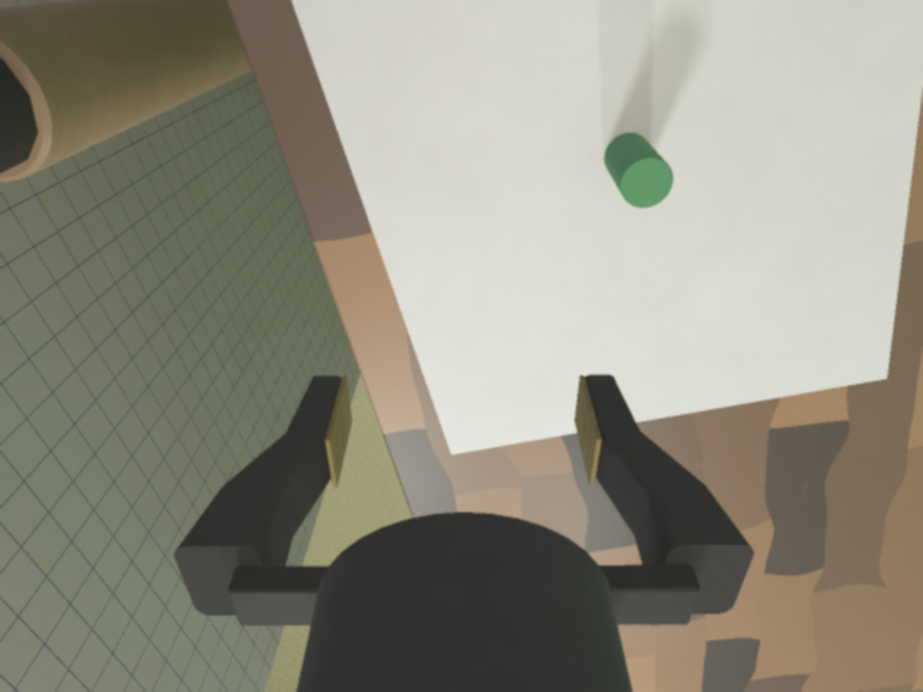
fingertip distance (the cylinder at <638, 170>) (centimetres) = 20.6
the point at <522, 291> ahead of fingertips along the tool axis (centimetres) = 23.7
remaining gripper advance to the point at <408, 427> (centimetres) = 23.8
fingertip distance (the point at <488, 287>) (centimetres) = 25.6
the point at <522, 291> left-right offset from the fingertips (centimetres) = right 4.2
